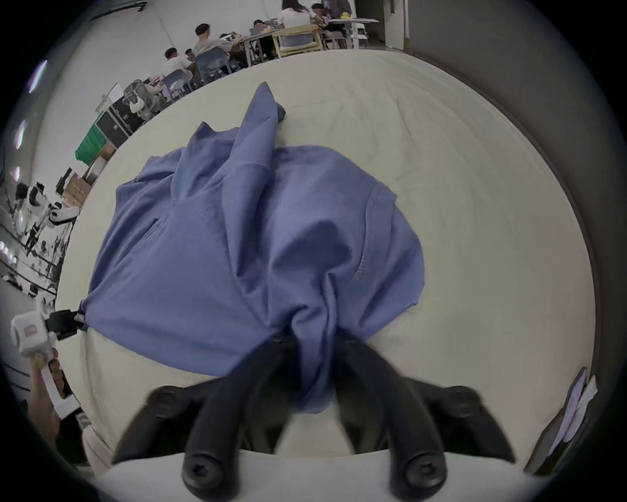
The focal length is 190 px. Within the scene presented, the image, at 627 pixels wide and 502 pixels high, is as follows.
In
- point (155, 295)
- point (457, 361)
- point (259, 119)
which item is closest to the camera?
point (457, 361)

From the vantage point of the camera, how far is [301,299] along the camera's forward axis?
148mm

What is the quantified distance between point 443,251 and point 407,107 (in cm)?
26.1

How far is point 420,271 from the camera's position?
14.8 centimetres

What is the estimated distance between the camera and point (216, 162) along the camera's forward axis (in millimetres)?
242

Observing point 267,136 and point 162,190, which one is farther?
point 162,190

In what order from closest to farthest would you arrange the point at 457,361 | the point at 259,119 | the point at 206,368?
the point at 457,361, the point at 206,368, the point at 259,119

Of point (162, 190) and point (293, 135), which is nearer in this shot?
point (293, 135)

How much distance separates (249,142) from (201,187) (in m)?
0.097

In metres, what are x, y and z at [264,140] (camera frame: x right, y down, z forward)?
(-0.065, -0.147, 0.213)

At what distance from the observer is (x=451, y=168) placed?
162mm

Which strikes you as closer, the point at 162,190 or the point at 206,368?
the point at 206,368

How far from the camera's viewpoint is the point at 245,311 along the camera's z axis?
0.552 feet

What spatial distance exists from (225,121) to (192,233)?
9.93 inches

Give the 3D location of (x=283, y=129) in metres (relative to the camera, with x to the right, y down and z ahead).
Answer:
(-0.043, -0.175, 0.228)

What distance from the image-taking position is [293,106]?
25.7cm

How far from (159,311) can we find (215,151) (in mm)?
252

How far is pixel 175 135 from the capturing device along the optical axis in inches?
13.00

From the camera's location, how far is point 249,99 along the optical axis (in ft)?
1.034

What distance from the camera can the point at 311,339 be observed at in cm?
13.7

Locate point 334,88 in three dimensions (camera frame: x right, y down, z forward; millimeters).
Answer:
(43, -324, 274)

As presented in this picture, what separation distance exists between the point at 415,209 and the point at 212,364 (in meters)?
0.257

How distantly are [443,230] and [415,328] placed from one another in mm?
89
